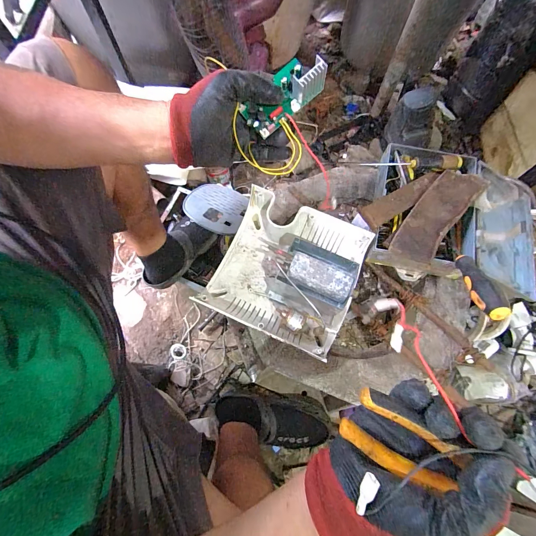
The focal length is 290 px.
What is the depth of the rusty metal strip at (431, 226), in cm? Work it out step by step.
Edge pixels: (470, 175), (405, 269)
Real span ≈ 18.1 cm
Span in the image = √((470 - 405)² + (269 - 175)²) = 114 px
Distance = focal length × real span / span in the image = 290 × 18.1 / 114 = 46.0 cm
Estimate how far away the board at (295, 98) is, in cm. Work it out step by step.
Edge pixels: (247, 125), (323, 60)
Real span ≈ 11.0 cm
Span in the image = √((323 - 247)² + (125 - 60)²) = 100 px
Distance = focal length × real span / span in the image = 290 × 11.0 / 100 = 31.9 cm
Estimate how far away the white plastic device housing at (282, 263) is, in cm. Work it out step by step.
Edge pixels: (230, 244), (351, 300)
Real span ≈ 20.9 cm
Span in the image = √((351 - 230)² + (300 - 244)²) = 133 px
Distance = focal length × real span / span in the image = 290 × 20.9 / 133 = 45.6 cm
